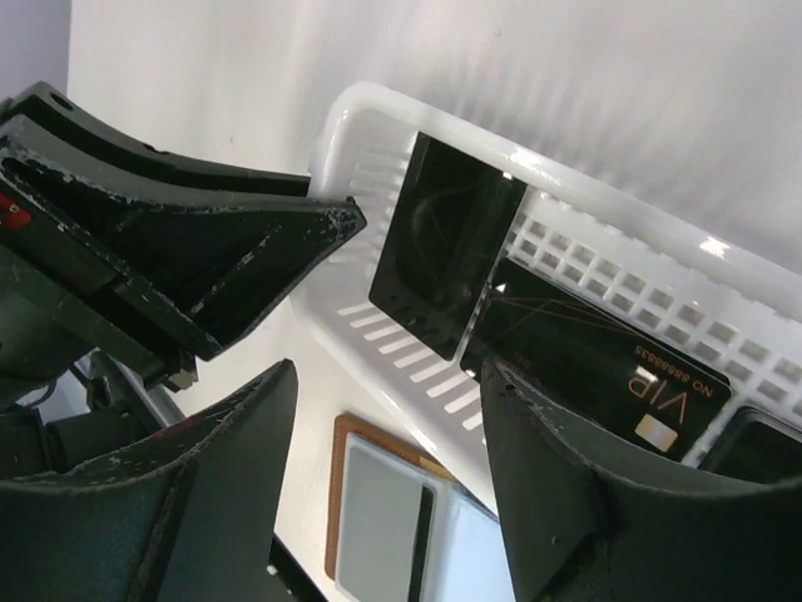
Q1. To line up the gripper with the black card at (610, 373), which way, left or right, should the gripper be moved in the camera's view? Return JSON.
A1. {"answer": "right"}

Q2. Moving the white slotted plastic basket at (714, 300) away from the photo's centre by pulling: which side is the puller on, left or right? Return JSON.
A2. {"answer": "right"}

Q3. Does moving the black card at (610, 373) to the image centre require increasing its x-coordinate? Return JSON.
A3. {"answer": "no"}

